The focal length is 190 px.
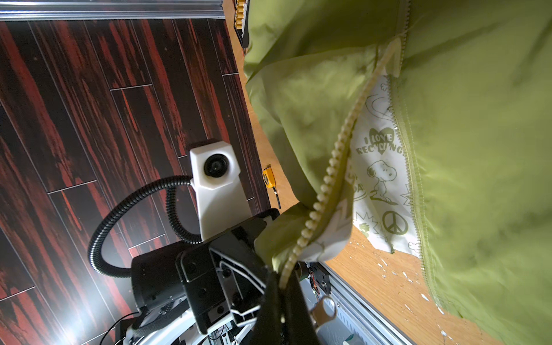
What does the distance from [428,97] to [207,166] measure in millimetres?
210

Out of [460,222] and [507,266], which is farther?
[460,222]

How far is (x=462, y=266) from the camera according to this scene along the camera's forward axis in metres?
0.18

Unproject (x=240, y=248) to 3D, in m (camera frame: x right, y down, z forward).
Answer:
(-0.025, 0.052, 0.142)

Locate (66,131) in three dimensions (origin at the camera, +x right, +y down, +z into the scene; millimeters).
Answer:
(-591, -110, 562)

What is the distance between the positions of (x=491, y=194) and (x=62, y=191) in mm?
898

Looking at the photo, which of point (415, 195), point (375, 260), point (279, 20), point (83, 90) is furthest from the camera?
point (83, 90)

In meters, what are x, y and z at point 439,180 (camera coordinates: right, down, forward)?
(0.164, 0.008, 0.190)

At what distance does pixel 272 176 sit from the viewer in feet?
2.10

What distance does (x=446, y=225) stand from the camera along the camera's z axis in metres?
0.19

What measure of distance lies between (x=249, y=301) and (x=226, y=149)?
4.40 inches

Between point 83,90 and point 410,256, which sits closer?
point 410,256

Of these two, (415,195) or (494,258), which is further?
(415,195)

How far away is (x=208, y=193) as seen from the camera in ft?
0.55

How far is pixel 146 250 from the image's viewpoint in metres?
0.68

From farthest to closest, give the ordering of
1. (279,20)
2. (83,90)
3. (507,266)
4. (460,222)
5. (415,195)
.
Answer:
(83,90), (279,20), (415,195), (460,222), (507,266)

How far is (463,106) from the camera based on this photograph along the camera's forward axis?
0.517ft

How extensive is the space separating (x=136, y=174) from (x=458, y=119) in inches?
30.67

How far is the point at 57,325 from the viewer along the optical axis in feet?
2.00

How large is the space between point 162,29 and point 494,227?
0.86m

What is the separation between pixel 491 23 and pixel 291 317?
0.22m

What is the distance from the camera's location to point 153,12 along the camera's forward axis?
1.965ft

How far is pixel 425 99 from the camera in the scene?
0.592 ft
